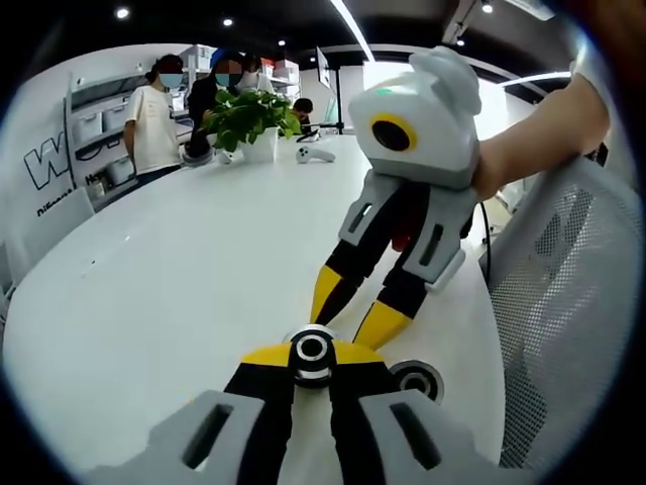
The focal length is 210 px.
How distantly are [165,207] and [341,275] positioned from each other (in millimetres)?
491

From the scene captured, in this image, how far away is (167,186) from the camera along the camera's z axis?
607 millimetres

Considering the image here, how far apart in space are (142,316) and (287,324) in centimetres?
15.6

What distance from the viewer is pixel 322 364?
0.12 metres

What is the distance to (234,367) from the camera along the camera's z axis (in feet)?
0.41

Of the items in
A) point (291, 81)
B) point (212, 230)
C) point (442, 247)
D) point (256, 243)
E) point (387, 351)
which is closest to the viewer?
point (442, 247)

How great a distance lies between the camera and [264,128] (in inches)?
24.89

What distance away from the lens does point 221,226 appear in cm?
30.5

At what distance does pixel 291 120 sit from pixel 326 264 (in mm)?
641

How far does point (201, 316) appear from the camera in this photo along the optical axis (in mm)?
163

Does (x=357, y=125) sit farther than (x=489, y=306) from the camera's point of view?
No

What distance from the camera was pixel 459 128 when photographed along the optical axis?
0.08 m

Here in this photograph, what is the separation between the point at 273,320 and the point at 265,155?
68.0 centimetres

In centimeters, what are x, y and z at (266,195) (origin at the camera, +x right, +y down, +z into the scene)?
(-10.6, -10.3, 40.8)

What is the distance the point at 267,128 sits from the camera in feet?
2.10

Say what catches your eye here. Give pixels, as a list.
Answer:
- chair [565,304]

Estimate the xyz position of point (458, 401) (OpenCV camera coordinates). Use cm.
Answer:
(9.3, 10.4, 9.2)

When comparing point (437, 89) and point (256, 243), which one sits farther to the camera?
point (256, 243)
